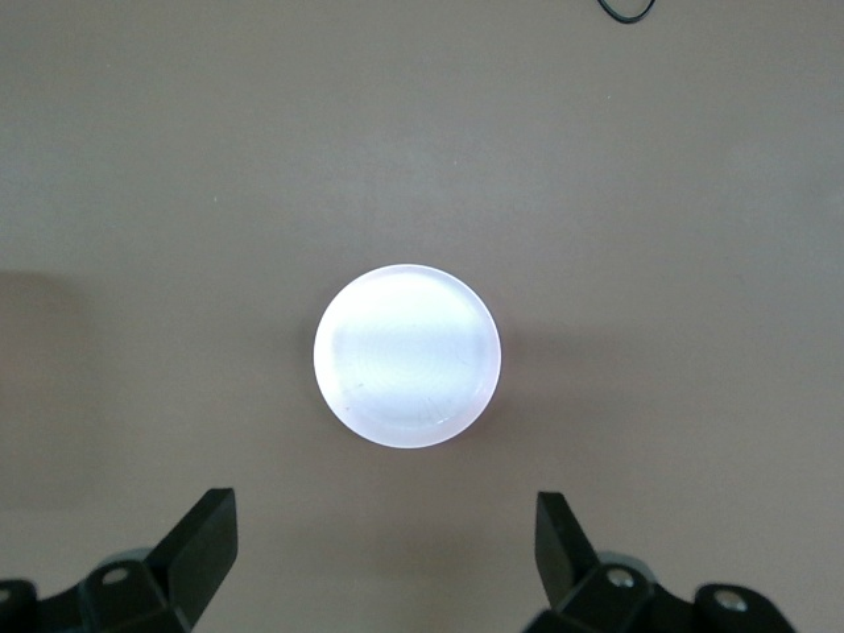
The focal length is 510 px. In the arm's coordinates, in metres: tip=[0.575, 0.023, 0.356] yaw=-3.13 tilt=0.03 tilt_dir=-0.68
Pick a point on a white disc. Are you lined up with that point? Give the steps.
White disc: at (405, 346)
Where the gripper would land: (419, 343)
Offset right in the picture ~ -0.014 m
Offset up in the picture ~ -0.003 m
Picture right, in the arm's axes = (cos(yaw), sin(yaw)) = (cos(-3.13), sin(-3.13)) = (-1.000, -0.012)
Picture up, in the arm's axes = (-sin(yaw), cos(yaw)) = (0.012, -1.000)
Move = offset right * picture right + offset up * picture up = -0.014 * (-1.000, -0.012) + (-0.003) * (0.012, -1.000) = (0.014, 0.003) m
New position = tip + move = (0.575, 0.023) + (0.014, 0.003) = (0.589, 0.026) m
Length of the move = sqrt(0.014**2 + 0.003**2) = 0.014 m
Lined up (within 0.02 m)? 0.014 < 0.02, so yes
